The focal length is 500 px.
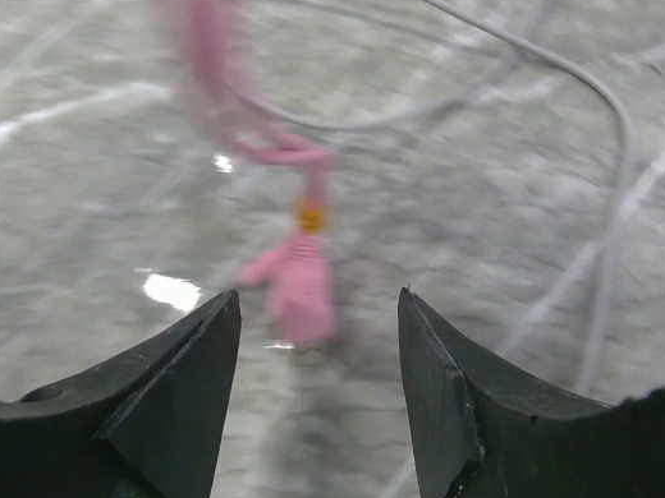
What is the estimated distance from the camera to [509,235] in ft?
0.653

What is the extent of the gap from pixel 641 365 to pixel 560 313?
0.102 ft

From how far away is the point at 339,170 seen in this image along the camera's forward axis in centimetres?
22.1

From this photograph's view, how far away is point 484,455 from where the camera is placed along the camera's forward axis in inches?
2.51

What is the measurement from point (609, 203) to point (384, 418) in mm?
122

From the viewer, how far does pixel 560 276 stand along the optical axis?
0.190 m

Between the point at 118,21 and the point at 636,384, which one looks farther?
the point at 118,21

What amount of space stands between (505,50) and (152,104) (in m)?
0.174

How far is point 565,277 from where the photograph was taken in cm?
18.9

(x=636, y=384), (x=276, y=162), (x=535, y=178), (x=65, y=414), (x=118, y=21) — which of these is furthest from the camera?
(x=118, y=21)

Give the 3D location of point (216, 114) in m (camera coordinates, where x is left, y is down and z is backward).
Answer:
(0.056, -0.066, -0.243)

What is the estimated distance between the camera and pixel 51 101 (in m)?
0.263

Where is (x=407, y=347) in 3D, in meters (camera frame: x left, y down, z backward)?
(-0.019, 0.025, -0.127)

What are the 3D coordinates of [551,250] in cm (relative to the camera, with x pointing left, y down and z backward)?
(-8.5, 0.1, -19.4)

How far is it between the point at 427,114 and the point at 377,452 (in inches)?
5.66

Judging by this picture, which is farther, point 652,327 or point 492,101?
point 492,101

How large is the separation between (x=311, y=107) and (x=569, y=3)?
5.31 inches

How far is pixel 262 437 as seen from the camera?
7.22 inches

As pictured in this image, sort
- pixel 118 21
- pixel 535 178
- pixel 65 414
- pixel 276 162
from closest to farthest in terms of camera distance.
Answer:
pixel 65 414 → pixel 535 178 → pixel 276 162 → pixel 118 21

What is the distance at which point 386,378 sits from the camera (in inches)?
7.28

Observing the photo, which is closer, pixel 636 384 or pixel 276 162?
pixel 636 384

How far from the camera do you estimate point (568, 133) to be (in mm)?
212

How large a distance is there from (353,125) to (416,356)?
0.461 ft
